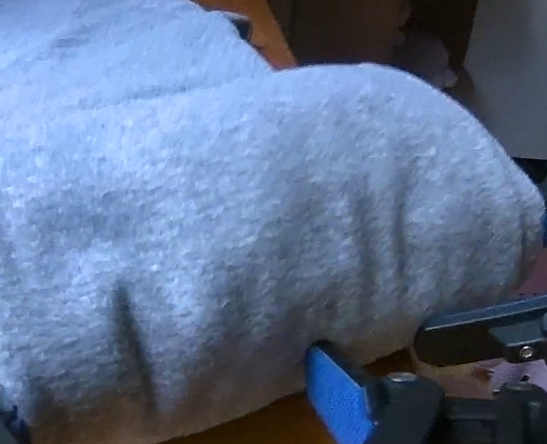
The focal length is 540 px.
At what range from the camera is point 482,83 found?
1475mm

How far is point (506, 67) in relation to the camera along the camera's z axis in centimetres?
145.0

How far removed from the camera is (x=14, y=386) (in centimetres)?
10.2

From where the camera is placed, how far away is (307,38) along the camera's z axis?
3.157 ft

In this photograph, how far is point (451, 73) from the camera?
4.217 feet

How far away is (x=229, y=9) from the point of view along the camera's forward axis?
0.556 meters

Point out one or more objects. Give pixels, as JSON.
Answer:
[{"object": "grey garment", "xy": [177, 189]}]

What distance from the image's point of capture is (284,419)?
0.194 m

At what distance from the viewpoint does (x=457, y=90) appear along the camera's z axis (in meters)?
1.284
